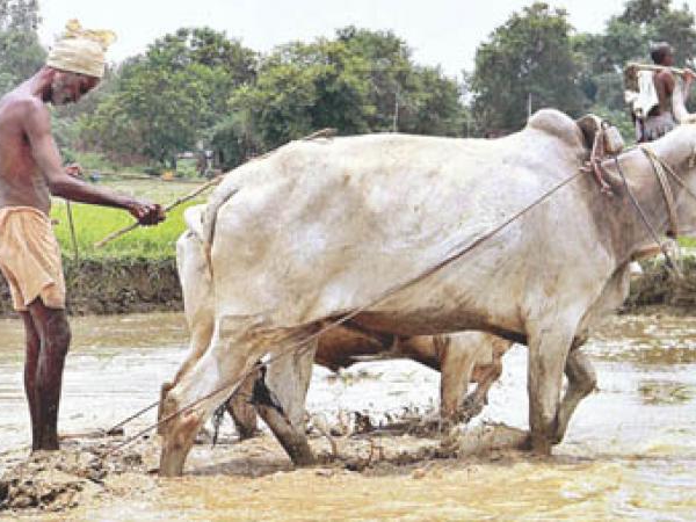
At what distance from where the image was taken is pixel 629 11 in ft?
203

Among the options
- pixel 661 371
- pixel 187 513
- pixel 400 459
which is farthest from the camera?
pixel 661 371

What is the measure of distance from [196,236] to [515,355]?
5.83 metres

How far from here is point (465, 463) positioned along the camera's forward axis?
7229mm

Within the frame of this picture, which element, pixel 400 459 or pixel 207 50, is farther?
pixel 207 50

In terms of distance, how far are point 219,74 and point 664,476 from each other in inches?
2067

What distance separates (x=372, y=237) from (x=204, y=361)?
98cm

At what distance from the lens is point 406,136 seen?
7292mm

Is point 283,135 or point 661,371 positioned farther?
point 283,135

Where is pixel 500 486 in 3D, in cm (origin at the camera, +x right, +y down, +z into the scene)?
(69, 102, 667)

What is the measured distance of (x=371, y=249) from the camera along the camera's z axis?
6910 mm

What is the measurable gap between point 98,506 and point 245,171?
1770mm

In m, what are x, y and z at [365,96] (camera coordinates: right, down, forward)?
(0.53, -4.82, 43.53)

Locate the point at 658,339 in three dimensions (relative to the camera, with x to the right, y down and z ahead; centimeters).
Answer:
(289, 73, 1377)

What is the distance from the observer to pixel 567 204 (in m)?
7.19

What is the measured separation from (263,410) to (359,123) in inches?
1402

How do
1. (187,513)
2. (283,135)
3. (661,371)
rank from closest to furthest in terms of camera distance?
(187,513) < (661,371) < (283,135)

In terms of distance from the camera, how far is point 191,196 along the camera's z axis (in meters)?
7.51

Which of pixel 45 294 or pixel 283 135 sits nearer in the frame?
pixel 45 294

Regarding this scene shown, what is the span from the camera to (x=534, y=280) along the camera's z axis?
23.2ft

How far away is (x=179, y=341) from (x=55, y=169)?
736 cm

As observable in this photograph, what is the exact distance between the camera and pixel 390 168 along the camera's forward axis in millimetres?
7035

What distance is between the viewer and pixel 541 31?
5154 cm
